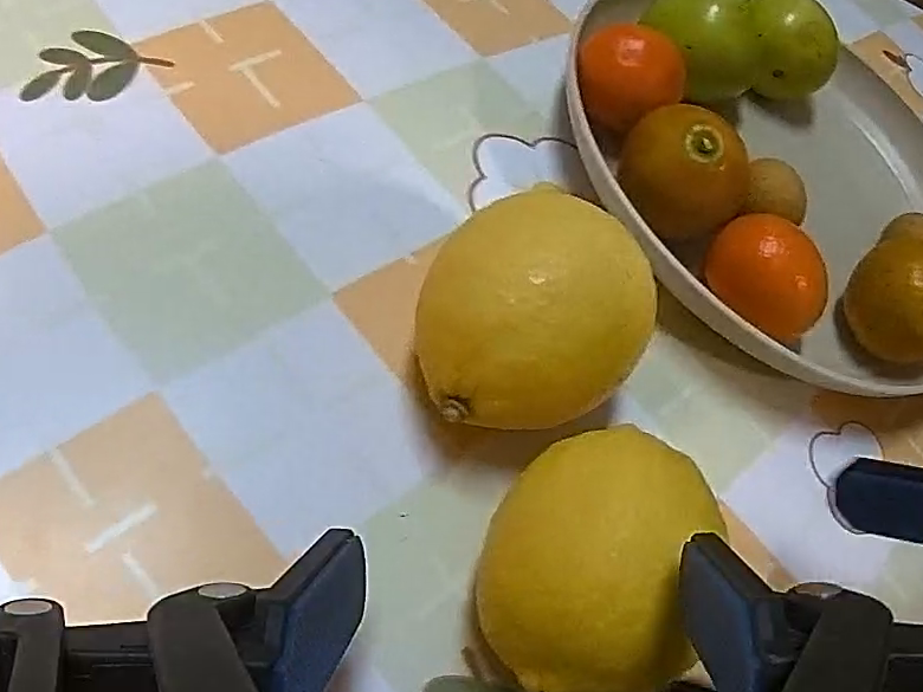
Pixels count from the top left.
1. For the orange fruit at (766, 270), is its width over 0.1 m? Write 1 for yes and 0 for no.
0
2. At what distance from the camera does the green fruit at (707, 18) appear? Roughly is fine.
0.30 m
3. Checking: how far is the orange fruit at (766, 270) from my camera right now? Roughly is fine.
0.26 m
